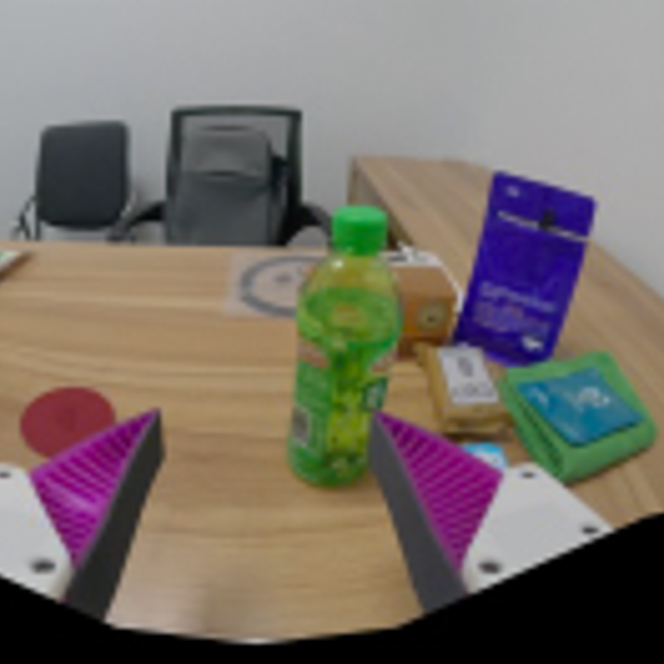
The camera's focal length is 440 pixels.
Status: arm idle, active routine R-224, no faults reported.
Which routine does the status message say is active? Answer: The active routine is R-224.
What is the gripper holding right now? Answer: Nothing, its jaws are open
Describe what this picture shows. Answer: An open two-fingered gripper faces a wooden table with a drink bottle, a pouch, some small packets and a flat round disc on it, with office chairs behind.
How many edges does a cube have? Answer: Twelve edges
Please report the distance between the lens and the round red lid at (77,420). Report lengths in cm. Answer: 33.0 centimeters
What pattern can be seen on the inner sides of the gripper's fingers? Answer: They have a row of parallel ridges.
